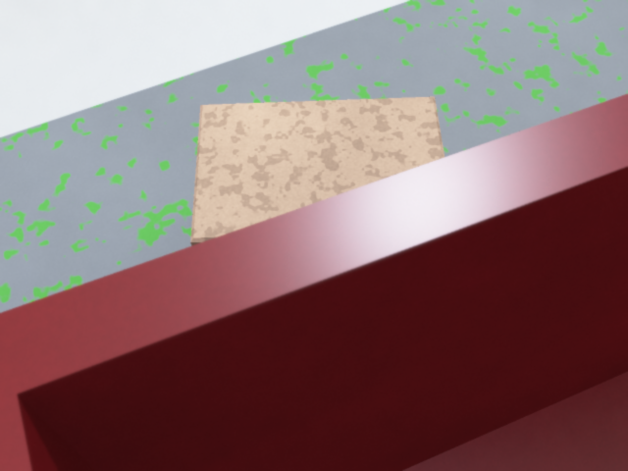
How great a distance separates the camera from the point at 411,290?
0.310 ft

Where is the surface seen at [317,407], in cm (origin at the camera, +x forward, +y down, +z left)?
(11.7, 2.8, -0.1)

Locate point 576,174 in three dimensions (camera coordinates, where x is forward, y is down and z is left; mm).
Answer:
(89, -8, -33)

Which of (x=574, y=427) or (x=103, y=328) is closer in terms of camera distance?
(x=103, y=328)

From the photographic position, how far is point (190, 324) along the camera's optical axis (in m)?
0.079

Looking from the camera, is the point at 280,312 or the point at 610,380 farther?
the point at 610,380

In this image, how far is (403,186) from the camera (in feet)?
0.291

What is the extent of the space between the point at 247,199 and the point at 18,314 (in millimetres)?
104

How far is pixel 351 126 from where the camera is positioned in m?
0.194

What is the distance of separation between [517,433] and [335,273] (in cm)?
12.8

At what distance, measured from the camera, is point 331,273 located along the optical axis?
82 mm

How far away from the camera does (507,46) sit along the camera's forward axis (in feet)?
0.894

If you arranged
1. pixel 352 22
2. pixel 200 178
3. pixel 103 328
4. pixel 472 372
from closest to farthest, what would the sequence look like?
1. pixel 103 328
2. pixel 472 372
3. pixel 200 178
4. pixel 352 22

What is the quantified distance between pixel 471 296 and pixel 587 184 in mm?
24

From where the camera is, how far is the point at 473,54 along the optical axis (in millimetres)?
270

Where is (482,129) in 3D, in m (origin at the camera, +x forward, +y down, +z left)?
(0.250, -0.037, -0.059)

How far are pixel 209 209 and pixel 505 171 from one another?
0.103 metres

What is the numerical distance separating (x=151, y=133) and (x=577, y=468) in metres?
0.172

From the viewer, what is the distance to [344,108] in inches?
7.76

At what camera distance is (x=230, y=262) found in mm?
83

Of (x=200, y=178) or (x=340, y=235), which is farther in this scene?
(x=200, y=178)

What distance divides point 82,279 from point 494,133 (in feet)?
0.479

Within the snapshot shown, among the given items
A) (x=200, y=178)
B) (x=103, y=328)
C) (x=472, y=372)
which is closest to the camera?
(x=103, y=328)
